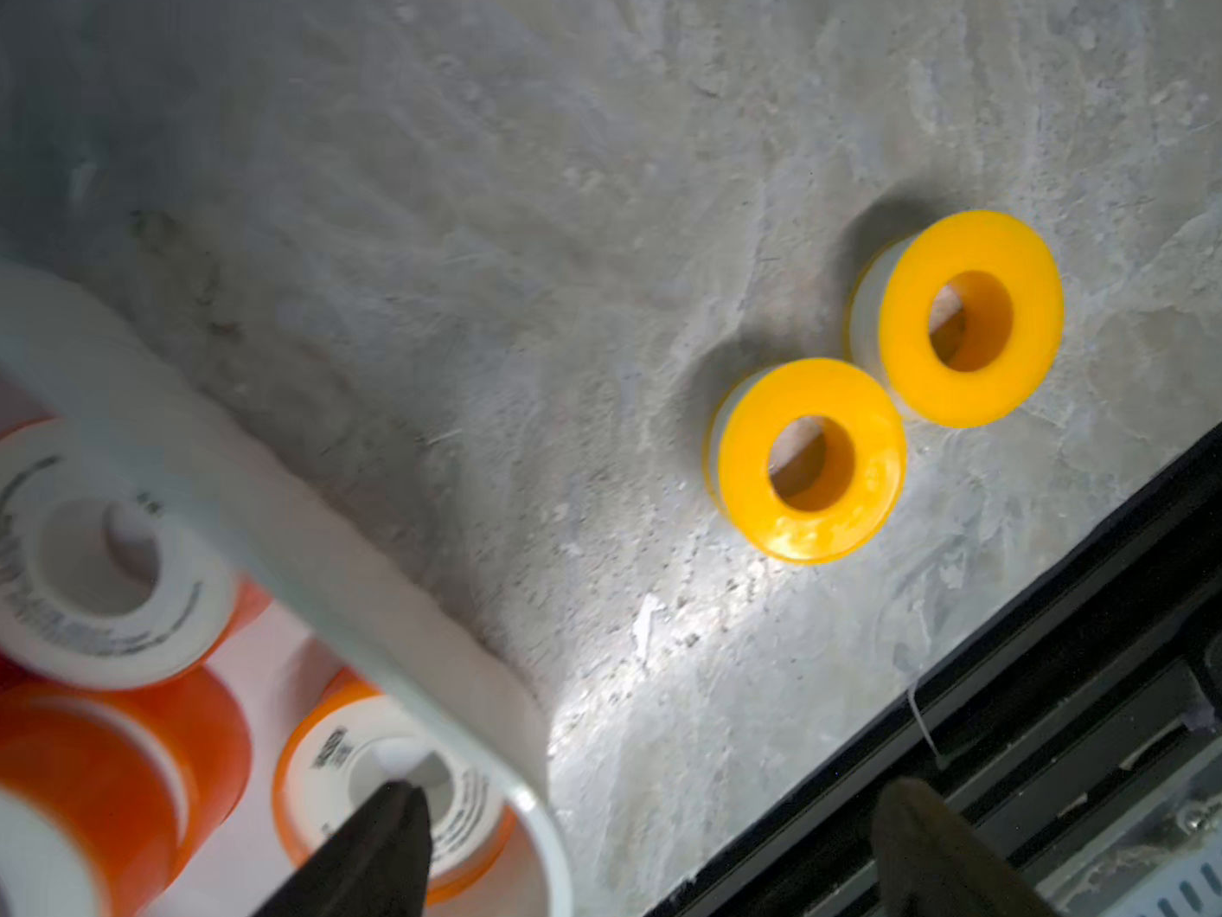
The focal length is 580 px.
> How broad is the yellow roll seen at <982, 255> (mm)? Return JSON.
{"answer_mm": 58}
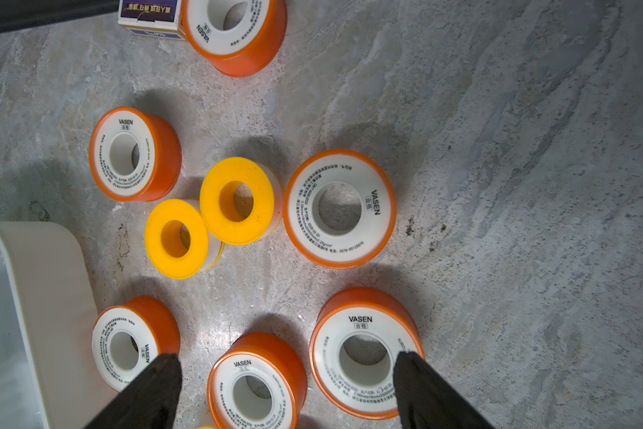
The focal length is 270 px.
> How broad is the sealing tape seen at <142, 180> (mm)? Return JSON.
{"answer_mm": 76}
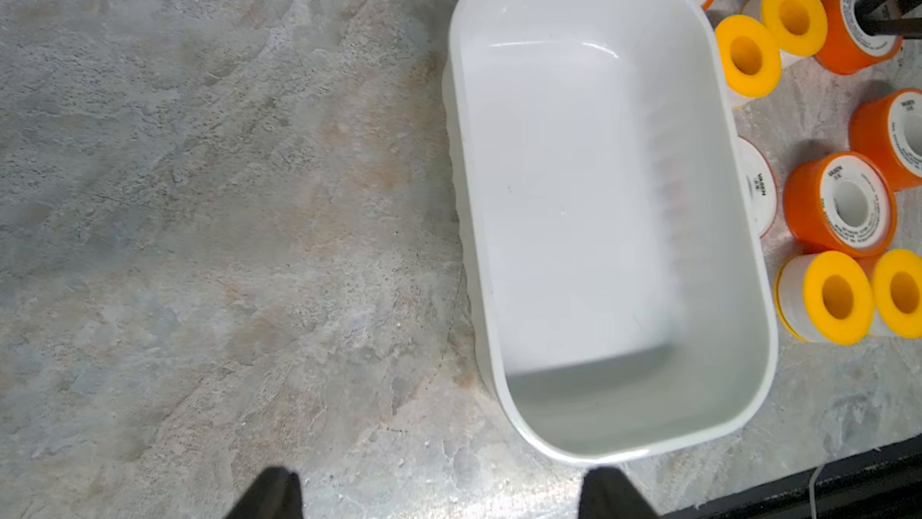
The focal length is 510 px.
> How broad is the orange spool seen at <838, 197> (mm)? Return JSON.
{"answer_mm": 76}
